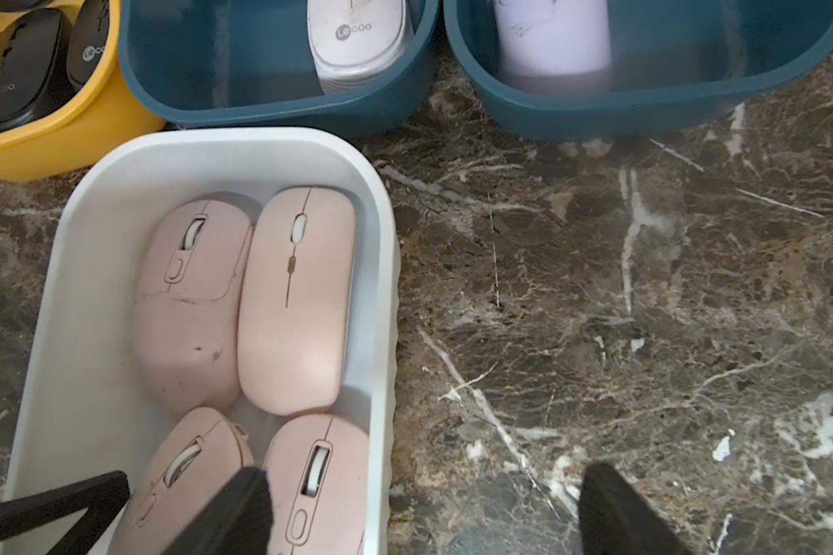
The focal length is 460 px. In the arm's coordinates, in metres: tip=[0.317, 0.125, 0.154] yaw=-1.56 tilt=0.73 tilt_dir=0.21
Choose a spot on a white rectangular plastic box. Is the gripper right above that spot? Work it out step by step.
White rectangular plastic box: pixel (224, 141)
Where the gripper would land: (478, 409)
Error right in the picture ~ -0.112 m
Error up in the picture ~ 0.115 m
Picture right, in the arm's axes = (cos(yaw), sin(yaw)) = (cos(-1.56), sin(-1.56)) = (0.011, -1.000)
Picture up, in the arm's axes = (-sin(yaw), cos(yaw)) = (1.000, 0.011)
Move = error right * picture right + error up * picture up = -0.112 * (0.011, -1.000) + 0.115 * (1.000, 0.011) = (0.114, 0.113) m
Target = tip + move = (0.317, 0.125) + (0.114, 0.113) = (0.431, 0.238) m
Length of the move = sqrt(0.114**2 + 0.113**2) = 0.161 m
Lined up (within 0.02 m)? 0.161 >= 0.02, so no
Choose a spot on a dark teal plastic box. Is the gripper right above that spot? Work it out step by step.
Dark teal plastic box: pixel (166, 52)
Where the gripper would land: (478, 409)
Error right in the picture ~ -0.165 m
Error up in the picture ~ 0.176 m
Picture right, in the arm's axes = (cos(yaw), sin(yaw)) = (cos(-1.56), sin(-1.56)) = (0.011, -1.000)
Picture up, in the arm's axes = (-sin(yaw), cos(yaw)) = (1.000, 0.011)
Move = error right * picture right + error up * picture up = -0.165 * (0.011, -1.000) + 0.176 * (1.000, 0.011) = (0.174, 0.167) m
Target = tip + move = (0.317, 0.125) + (0.174, 0.167) = (0.491, 0.292) m
Length of the move = sqrt(0.174**2 + 0.167**2) = 0.241 m
Lined up (within 0.02 m)? 0.241 >= 0.02, so no
